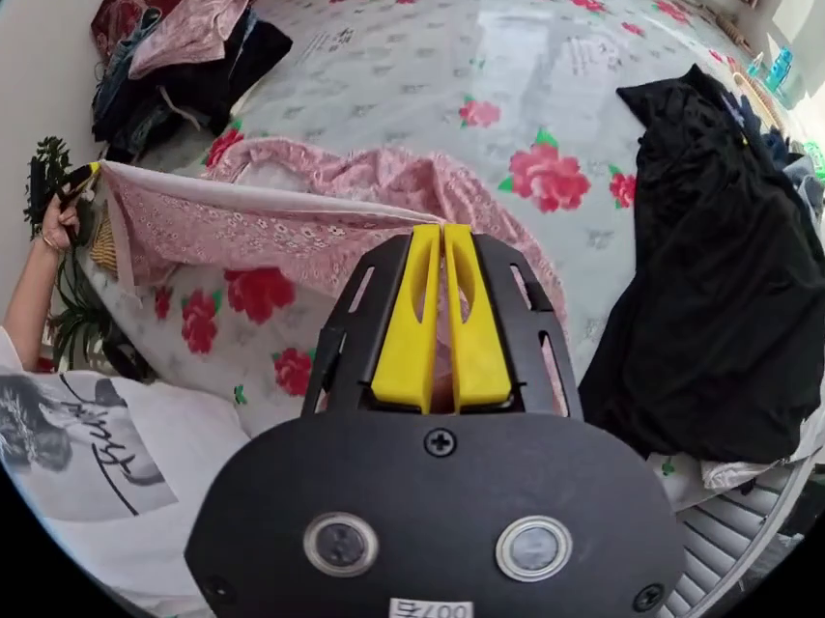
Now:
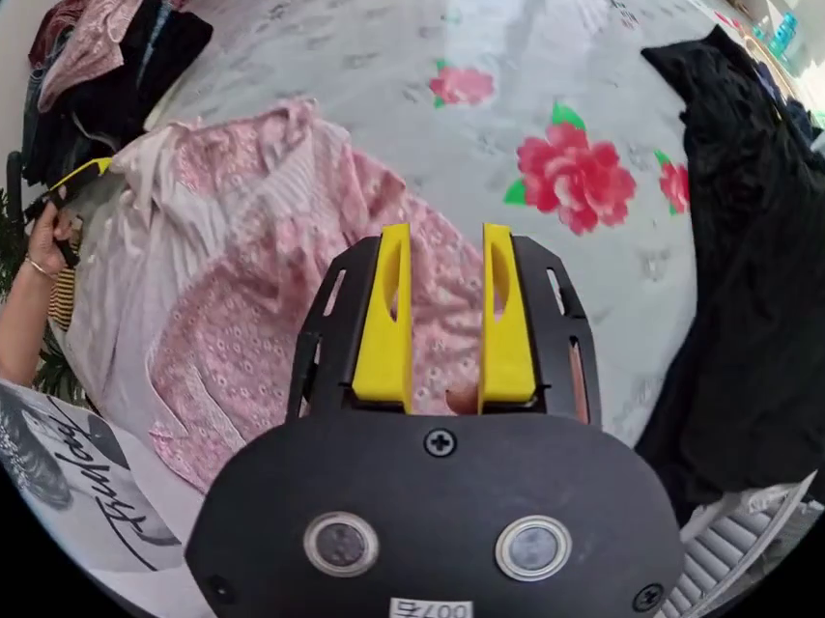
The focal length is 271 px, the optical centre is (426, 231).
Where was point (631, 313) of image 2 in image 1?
[578, 264]
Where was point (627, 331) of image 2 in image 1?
[574, 275]
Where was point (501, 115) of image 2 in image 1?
[503, 135]
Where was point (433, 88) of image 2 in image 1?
[461, 114]
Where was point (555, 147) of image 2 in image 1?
[535, 158]
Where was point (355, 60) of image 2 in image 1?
[409, 88]
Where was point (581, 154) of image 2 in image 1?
[552, 163]
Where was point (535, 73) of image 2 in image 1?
[530, 108]
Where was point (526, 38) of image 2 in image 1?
[529, 81]
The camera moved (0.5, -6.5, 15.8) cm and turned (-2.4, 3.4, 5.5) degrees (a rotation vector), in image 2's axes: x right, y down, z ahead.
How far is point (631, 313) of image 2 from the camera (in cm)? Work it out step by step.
Same point in image 1: (578, 264)
Lens distortion: too large to triangulate
Depth ≈ 20.4 cm
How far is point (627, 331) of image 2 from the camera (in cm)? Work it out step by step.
Same point in image 1: (574, 275)
Lens distortion: too large to triangulate
Depth ≈ 20.0 cm
